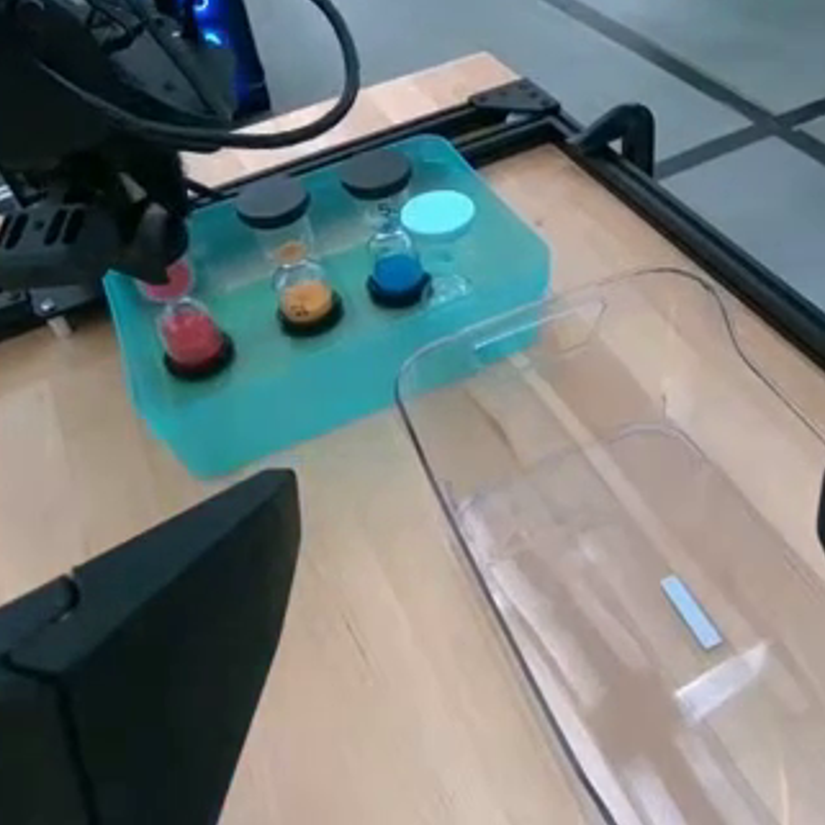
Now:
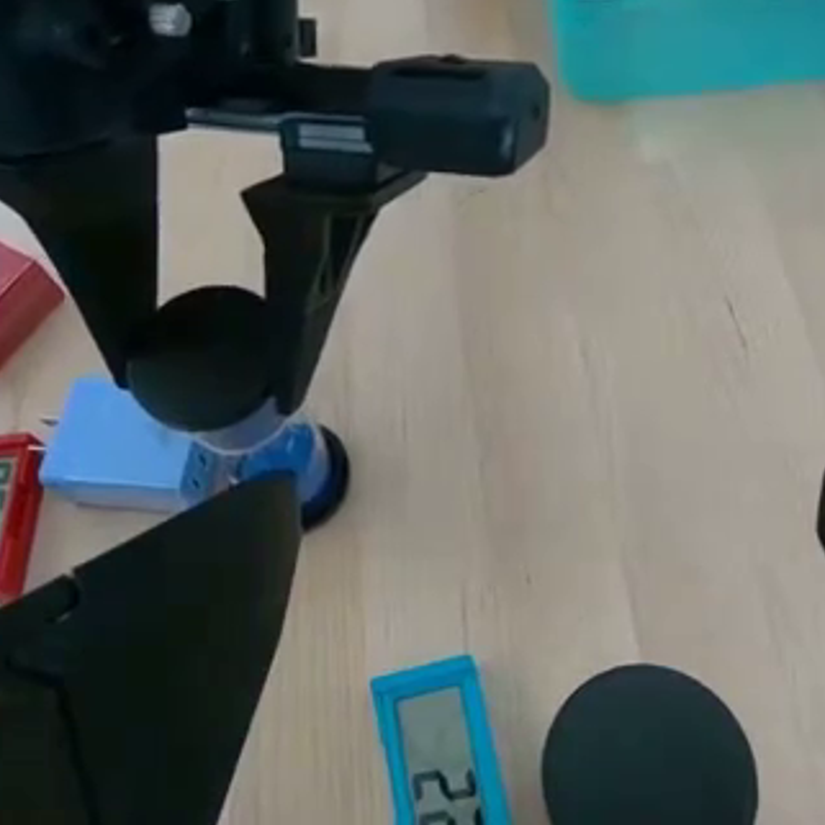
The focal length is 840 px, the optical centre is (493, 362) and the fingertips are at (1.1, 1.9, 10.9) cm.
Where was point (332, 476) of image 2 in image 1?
out of view
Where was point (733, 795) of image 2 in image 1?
out of view
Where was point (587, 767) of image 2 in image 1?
out of view
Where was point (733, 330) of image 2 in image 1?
[354, 646]
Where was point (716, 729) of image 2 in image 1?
out of view
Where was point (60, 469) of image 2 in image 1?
out of view
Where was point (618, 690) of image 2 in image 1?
out of view
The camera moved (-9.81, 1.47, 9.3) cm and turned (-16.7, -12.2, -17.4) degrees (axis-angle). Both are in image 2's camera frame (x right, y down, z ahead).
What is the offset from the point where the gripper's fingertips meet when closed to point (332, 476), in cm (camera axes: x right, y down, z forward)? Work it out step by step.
In image 1: out of view, so can't triangulate
Depth ≈ 31.9 cm
Right of the camera = (x - centre x) × depth / focal length = (332 - 493) × 31.9 / 840 = -6.1 cm
Down from the camera = (y - centre y) × depth / focal length = (476 - 362) × 31.9 / 840 = 4.3 cm
From the fingertips = (right, down, depth) - fingertips = (-6.1, 4.3, 31.9) - (1.1, 1.9, 10.9) = (-7.2, 2.4, 21.0) cm
Between the fingers? no
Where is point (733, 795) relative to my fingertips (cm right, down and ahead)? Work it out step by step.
In image 1: out of view, so can't triangulate
Depth ≈ 17.8 cm
Right of the camera = (x - centre x) × depth / focal length = (733 - 493) × 17.8 / 840 = 5.1 cm
Down from the camera = (y - centre y) × depth / focal length = (795 - 362) × 17.8 / 840 = 9.2 cm
From the fingertips = (right, down, depth) - fingertips = (5.1, 9.2, 17.8) - (1.1, 1.9, 10.9) = (4.0, 7.3, 6.9) cm
Between the fingers? no
